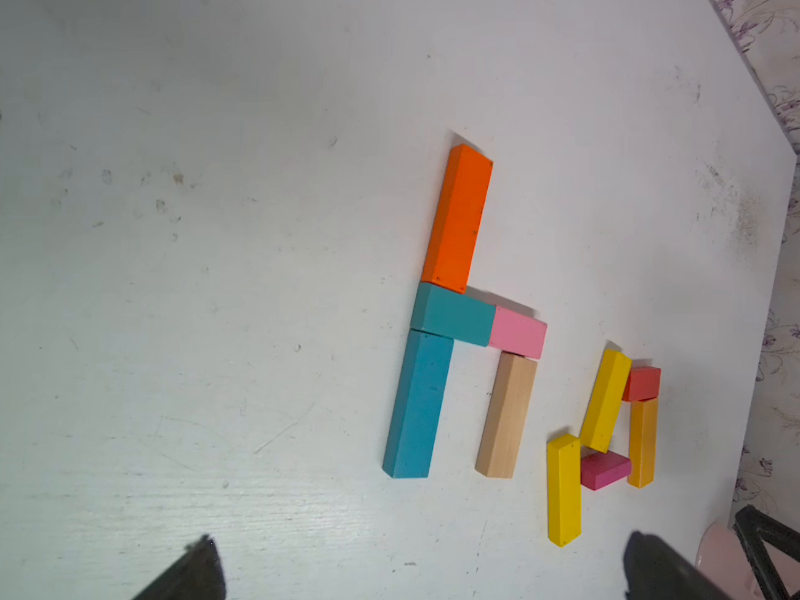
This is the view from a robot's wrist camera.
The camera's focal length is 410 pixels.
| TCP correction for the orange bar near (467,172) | right: 2 cm and up: 5 cm |
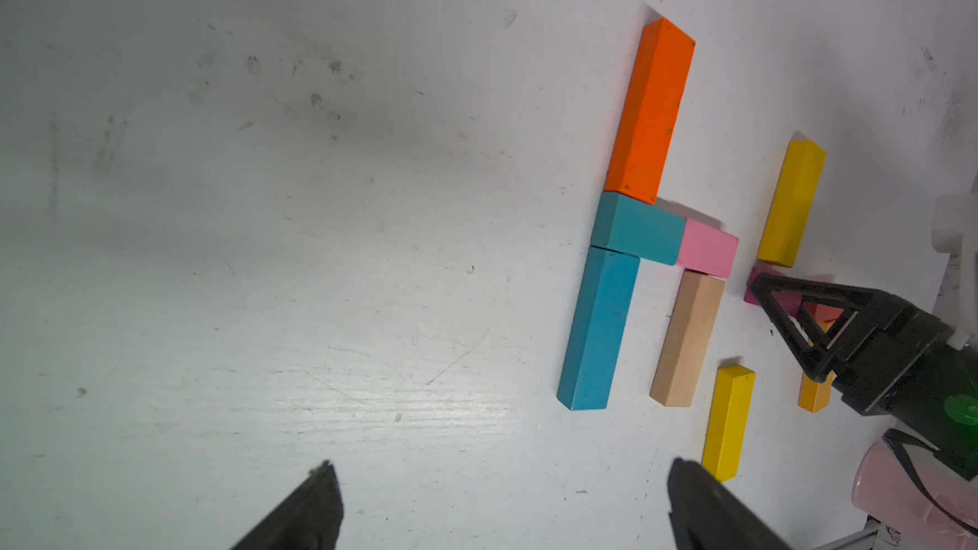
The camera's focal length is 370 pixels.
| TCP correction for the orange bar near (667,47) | right: 8 cm and up: 10 cm |
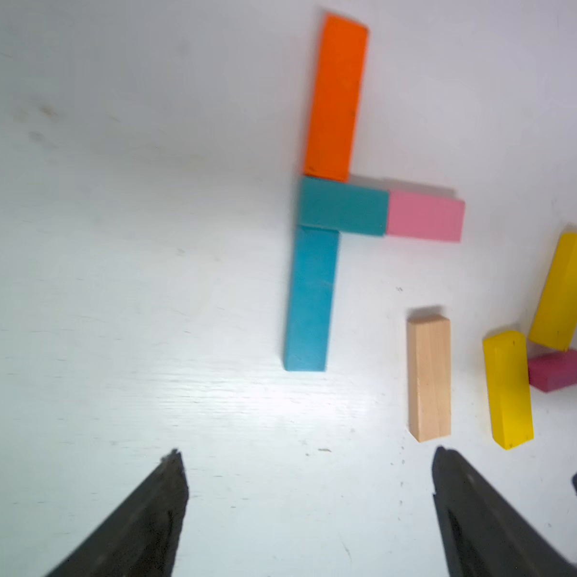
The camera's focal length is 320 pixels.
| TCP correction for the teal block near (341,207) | right: 2 cm and up: 4 cm |
